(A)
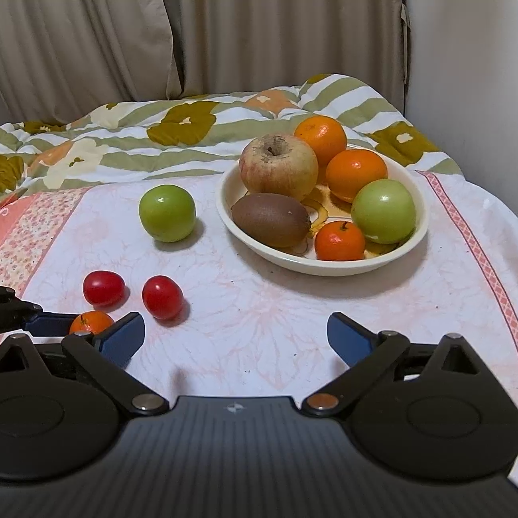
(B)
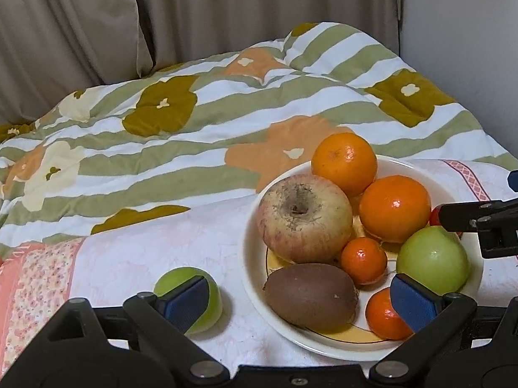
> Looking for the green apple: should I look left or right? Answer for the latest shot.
right
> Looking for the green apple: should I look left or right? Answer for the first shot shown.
left
